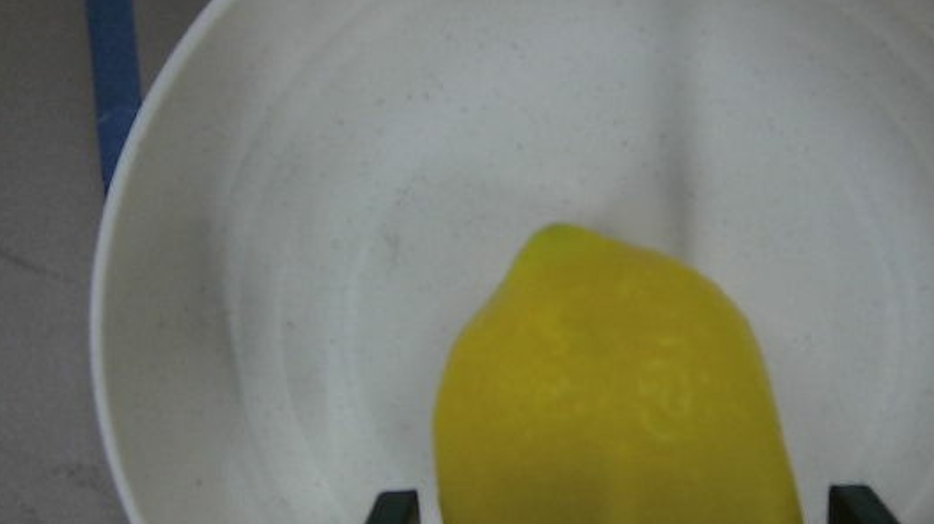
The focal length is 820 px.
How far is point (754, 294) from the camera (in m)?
0.171
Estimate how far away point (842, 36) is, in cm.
15.7
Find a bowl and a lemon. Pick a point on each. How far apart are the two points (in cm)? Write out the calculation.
Bowl: at (700, 36), depth ≈ 16.1 cm
Lemon: at (617, 493), depth ≈ 11.7 cm
Gap across the image ≈ 7.7 cm
Depth gap = 16.1 − 11.7 = 4.4 cm
Total distance = √(gap across the image² + depth gap²) = √(7.7² + 4.4²) = 8.9 cm
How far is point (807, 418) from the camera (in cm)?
17.5
